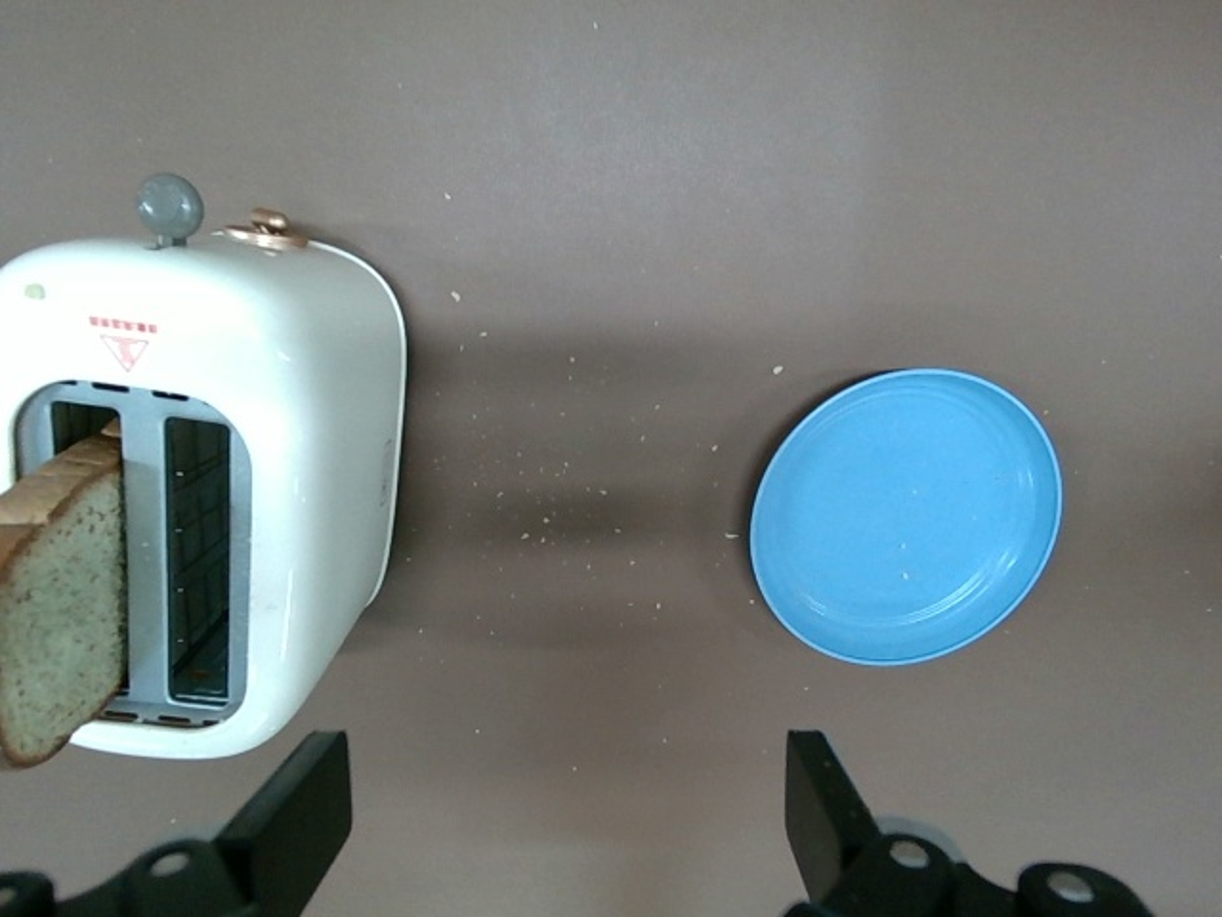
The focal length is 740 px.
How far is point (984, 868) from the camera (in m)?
0.578
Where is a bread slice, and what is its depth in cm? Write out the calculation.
Position in the image: (62, 514)
Endpoints: (63, 453), (63, 746)
Size in the image = 746 − 453 = 293 px
True size ≈ 11.3 cm
Distance from the camera = focal length × true size ÷ size in the image = 740 × 11.3 ÷ 293 = 28.5 cm
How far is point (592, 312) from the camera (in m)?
0.436
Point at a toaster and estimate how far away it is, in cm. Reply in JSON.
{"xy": [243, 348], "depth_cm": 27.5}
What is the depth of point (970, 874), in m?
0.105
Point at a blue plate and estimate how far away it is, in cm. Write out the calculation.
Position in the image: (905, 520)
Endpoints: (753, 516), (1058, 516)
Size in the image = 1058 − 753 = 305 px
True size ≈ 19.6 cm
Distance from the camera = focal length × true size ÷ size in the image = 740 × 19.6 ÷ 305 = 47.6 cm
